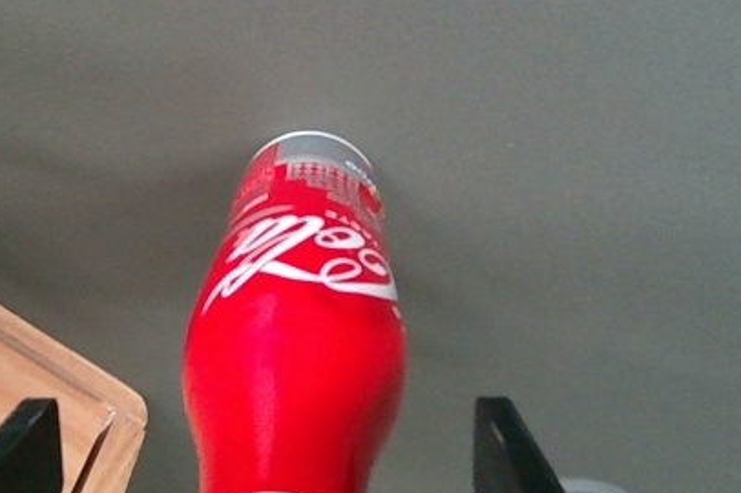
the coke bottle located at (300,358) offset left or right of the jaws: 9 mm right
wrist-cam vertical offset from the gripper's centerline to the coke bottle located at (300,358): 18 mm up
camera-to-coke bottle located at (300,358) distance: 138 mm
